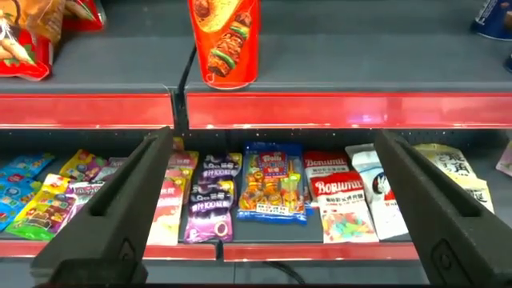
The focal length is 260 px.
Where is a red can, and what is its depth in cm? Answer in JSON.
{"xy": [224, 40], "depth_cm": 24.8}
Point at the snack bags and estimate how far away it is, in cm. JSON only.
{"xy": [272, 184], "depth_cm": 65.3}
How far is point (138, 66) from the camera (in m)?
0.328
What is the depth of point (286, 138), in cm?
75.0
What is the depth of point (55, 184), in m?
0.687
